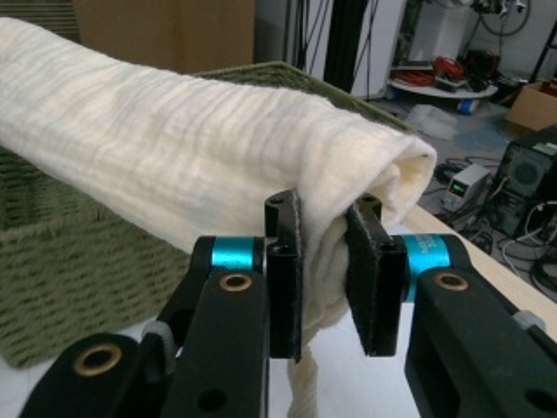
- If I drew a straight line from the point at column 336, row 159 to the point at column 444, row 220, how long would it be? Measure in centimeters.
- 163.4 centimeters
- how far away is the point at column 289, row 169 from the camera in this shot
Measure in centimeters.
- Its depth is about 11.4 centimeters.
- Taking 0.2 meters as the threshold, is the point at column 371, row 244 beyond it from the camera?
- no
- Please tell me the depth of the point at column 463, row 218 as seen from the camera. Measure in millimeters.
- Estimated at 1588 millimeters.
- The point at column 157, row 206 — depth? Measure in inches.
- It's roughly 6.2 inches from the lens.
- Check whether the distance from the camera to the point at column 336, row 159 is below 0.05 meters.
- no
